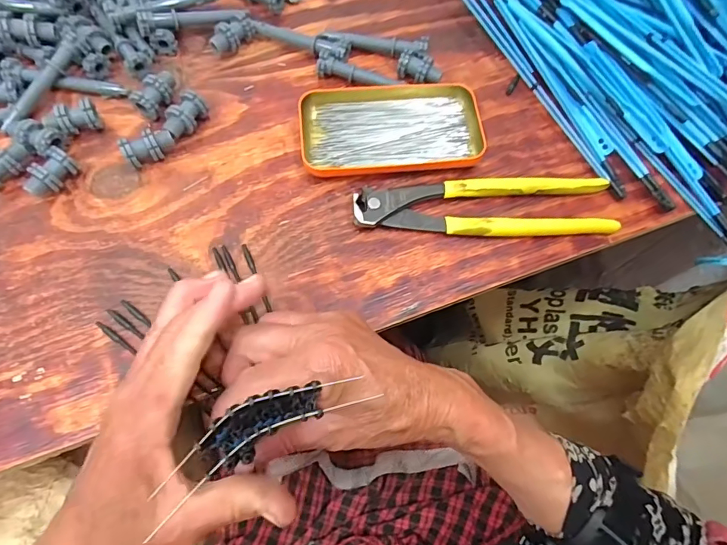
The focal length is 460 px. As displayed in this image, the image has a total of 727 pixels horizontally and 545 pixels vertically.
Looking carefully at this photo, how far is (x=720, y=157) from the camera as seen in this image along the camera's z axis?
1.179 ft

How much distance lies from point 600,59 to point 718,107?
99 mm

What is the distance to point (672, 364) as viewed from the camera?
43.2 cm

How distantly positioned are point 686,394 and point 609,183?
8.00 inches

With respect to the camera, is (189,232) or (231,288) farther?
(189,232)

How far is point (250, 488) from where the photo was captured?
222 mm

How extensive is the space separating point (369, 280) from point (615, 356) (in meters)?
0.368

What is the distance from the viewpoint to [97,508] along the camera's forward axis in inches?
9.20

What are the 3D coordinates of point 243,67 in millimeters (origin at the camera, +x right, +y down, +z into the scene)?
(-107, -183, 408)

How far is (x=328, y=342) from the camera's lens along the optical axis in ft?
0.849

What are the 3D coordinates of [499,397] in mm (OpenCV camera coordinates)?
(219, 202, 739)

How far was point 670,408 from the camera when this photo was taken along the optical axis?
41.3cm

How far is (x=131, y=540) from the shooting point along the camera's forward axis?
22.7cm

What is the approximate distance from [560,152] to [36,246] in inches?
16.44

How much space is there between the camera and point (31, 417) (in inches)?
11.52

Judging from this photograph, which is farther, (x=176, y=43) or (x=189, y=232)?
(x=176, y=43)

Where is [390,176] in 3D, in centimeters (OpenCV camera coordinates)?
(2.1, -7.7, 36.8)

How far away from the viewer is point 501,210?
1.201 feet

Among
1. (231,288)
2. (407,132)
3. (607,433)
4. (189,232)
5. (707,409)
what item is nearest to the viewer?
(231,288)

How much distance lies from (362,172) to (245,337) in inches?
6.50

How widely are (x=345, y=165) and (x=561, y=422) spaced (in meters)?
0.601

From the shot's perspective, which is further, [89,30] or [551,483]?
[89,30]

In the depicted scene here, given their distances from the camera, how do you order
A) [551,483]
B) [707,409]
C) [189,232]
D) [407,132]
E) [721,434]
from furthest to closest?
[707,409] > [721,434] > [407,132] > [189,232] > [551,483]
